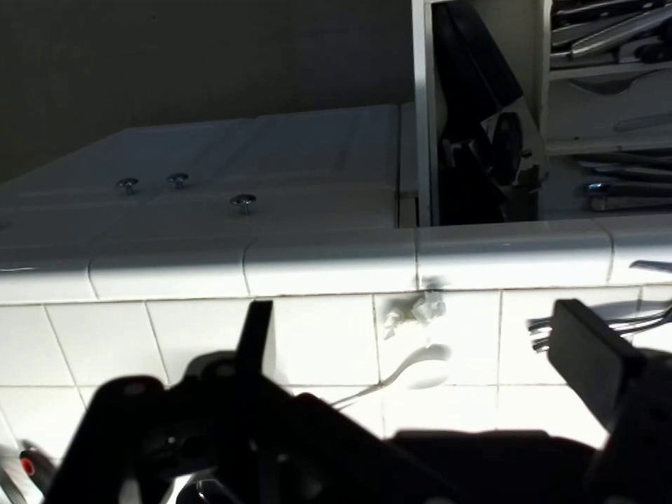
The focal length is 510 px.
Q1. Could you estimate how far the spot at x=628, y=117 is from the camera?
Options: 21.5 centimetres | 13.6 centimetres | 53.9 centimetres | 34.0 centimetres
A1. 53.9 centimetres

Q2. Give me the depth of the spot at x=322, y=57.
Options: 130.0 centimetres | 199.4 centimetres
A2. 130.0 centimetres

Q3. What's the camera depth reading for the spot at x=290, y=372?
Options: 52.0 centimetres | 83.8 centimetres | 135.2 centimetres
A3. 52.0 centimetres

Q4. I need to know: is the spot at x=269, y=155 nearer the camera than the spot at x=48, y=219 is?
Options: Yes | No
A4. No

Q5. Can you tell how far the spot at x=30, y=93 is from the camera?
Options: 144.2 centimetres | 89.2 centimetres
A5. 144.2 centimetres

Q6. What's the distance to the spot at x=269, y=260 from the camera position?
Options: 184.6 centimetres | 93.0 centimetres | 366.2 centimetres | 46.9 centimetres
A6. 46.9 centimetres

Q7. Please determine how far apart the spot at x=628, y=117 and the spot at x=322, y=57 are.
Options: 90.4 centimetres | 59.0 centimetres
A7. 90.4 centimetres

